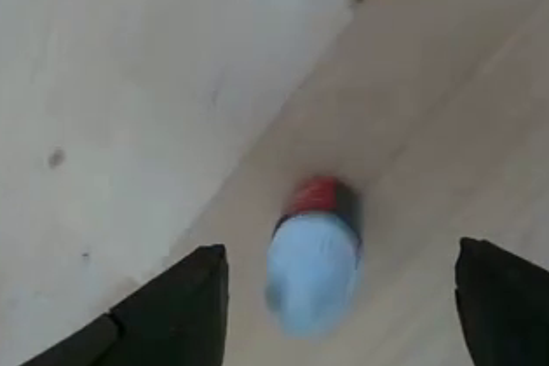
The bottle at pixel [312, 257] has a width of 0.02 meters.
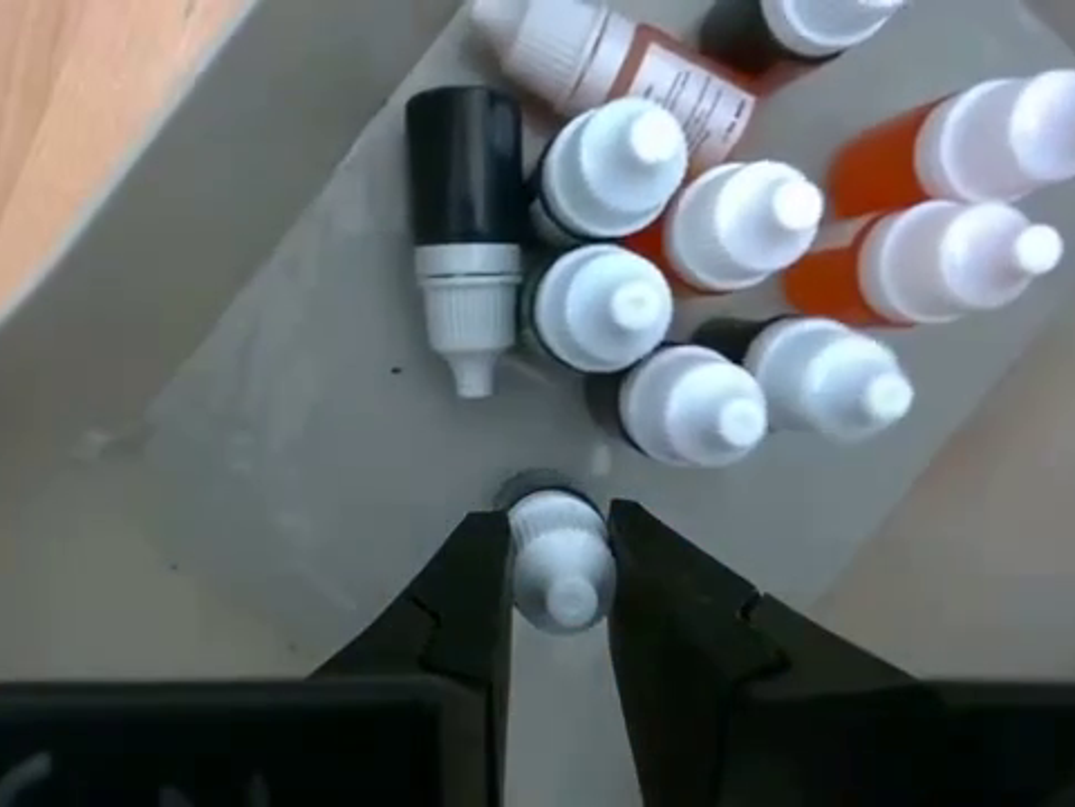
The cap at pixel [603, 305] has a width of 0.02 meters.
